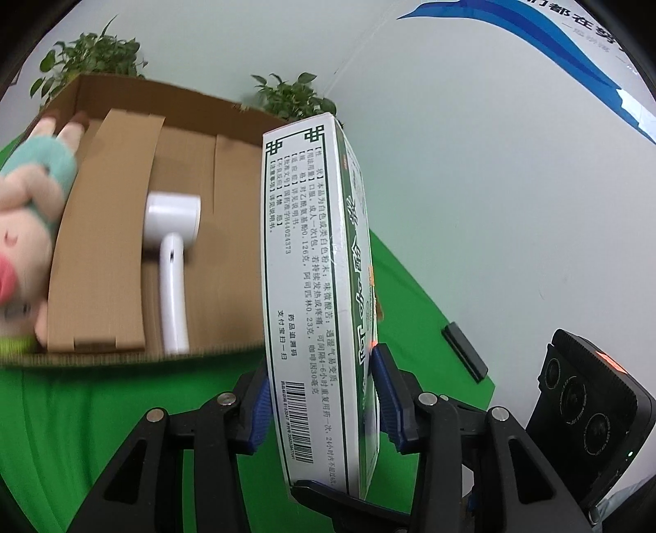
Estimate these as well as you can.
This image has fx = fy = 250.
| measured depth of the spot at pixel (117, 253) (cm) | 12.9 |
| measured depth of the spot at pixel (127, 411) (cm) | 13.2 |
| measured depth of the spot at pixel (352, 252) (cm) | 9.3 |
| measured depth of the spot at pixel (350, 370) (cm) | 8.4 |
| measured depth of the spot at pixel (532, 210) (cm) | 50.1 |
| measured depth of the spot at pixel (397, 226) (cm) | 81.7 |
